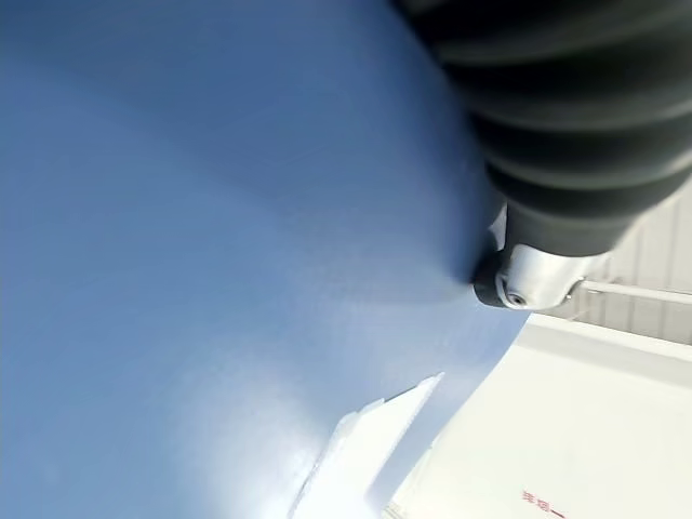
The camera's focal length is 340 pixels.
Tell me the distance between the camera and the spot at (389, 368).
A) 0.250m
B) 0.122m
B
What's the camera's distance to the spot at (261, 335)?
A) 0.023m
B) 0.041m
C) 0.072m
C
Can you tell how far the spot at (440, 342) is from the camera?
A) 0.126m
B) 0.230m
A
